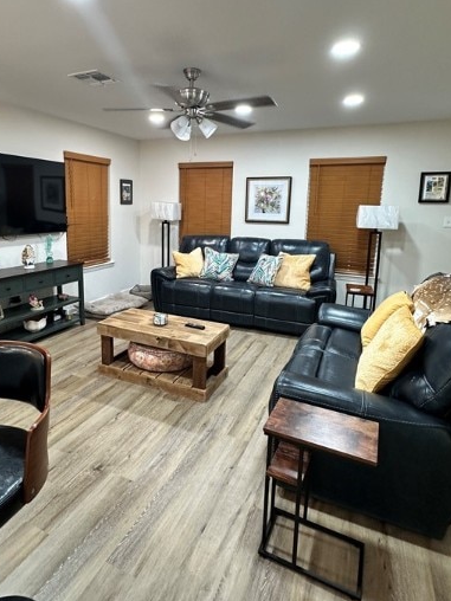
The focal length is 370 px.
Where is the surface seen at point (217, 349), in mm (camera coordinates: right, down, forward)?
(-90, 413, 3314)

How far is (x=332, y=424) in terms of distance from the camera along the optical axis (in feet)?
5.41

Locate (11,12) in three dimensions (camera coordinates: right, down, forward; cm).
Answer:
(-118, -159, 175)

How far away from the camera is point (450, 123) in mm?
4398

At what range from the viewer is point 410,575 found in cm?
173

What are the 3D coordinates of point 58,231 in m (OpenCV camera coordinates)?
(-2.11, -0.89, 4.35)

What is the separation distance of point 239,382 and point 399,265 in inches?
117

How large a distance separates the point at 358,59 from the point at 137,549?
324 centimetres

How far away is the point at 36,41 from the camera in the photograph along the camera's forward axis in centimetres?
209

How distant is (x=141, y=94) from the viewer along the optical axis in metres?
3.19

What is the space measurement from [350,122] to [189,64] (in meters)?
2.71

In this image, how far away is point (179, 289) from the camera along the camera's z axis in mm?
4764

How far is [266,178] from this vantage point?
523cm

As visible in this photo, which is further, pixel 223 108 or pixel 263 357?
pixel 263 357

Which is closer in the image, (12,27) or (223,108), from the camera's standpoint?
(12,27)

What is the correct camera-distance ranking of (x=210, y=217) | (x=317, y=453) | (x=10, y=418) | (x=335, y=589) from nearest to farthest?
(x=335, y=589)
(x=317, y=453)
(x=10, y=418)
(x=210, y=217)

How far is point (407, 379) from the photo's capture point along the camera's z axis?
1922mm

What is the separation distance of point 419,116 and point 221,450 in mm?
4201

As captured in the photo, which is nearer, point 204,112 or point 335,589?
point 335,589

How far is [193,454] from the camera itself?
91.2 inches

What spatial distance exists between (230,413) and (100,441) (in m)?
0.93

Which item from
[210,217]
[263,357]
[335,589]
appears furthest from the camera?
[210,217]

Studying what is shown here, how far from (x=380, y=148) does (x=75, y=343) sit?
14.5ft
